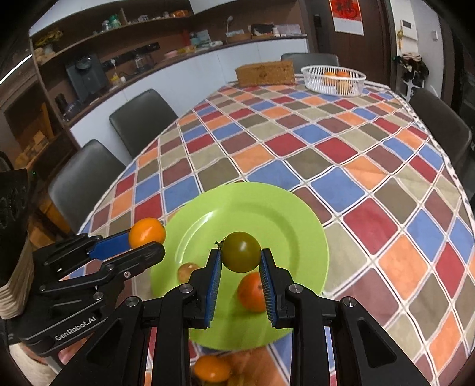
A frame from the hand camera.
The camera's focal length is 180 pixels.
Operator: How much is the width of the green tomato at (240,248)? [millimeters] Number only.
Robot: 26
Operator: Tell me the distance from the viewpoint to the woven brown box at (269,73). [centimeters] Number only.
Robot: 62.5
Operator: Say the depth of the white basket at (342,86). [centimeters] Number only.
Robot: 45.9
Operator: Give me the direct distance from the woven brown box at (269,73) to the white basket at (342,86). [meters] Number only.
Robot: 0.318
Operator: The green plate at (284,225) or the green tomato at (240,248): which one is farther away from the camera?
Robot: green plate
